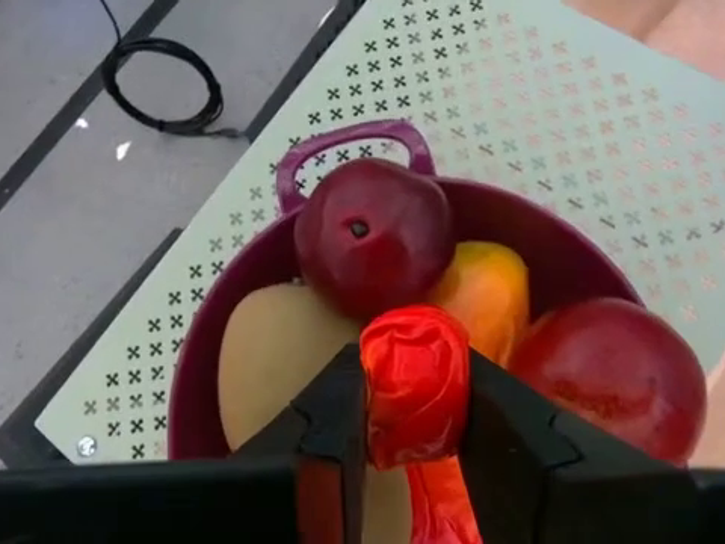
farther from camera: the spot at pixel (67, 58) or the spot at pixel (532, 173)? The spot at pixel (67, 58)
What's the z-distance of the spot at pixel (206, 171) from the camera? 1.37 m
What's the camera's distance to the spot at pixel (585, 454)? 0.06 m
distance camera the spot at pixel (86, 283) 1.34 m
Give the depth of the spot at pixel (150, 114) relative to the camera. 1.41 m
